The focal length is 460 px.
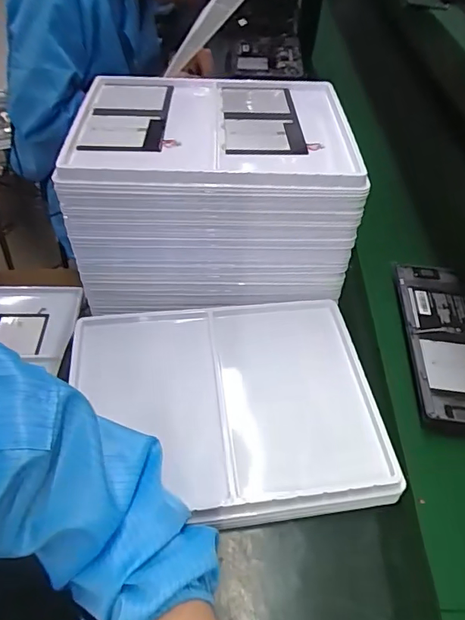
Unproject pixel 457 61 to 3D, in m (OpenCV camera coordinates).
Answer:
(0.592, -0.652, 1.217)

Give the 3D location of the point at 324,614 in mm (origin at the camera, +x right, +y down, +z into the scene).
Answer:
(77, 254, 387)

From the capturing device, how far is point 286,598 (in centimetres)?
39.5

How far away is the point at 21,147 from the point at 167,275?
50.7 cm

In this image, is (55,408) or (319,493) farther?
(319,493)

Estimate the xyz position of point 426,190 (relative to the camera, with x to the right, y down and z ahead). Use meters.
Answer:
(0.319, -0.196, 0.760)

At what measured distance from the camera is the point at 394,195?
0.780 metres

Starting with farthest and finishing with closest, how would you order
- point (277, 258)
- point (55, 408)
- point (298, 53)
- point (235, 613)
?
point (298, 53), point (277, 258), point (235, 613), point (55, 408)

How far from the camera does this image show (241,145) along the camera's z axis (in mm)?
513

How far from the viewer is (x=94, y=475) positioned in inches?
12.37

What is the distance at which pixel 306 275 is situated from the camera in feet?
1.839

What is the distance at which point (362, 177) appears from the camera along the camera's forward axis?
0.473 meters

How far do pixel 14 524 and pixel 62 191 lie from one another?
310mm

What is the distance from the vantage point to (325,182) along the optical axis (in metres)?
0.471

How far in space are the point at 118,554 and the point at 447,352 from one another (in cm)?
43.0

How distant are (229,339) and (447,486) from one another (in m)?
0.288

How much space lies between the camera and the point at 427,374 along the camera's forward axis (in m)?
0.536

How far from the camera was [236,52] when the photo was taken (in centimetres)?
106.9

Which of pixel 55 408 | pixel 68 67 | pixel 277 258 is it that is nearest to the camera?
pixel 55 408

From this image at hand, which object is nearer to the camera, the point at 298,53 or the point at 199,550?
the point at 199,550

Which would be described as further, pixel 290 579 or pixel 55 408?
pixel 290 579

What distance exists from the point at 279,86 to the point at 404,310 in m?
0.340

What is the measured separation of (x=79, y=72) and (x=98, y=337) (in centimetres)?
50.9
